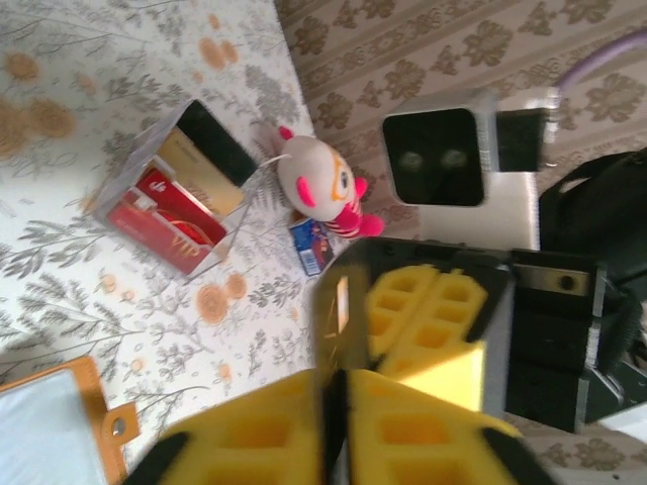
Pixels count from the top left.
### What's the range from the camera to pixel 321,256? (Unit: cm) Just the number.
54.6

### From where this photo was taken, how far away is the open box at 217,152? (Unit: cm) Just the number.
36.0

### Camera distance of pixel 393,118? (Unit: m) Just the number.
0.158

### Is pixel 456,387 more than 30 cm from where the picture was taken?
no

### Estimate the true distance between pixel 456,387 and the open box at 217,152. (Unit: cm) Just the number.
30.8

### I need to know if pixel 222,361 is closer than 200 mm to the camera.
no

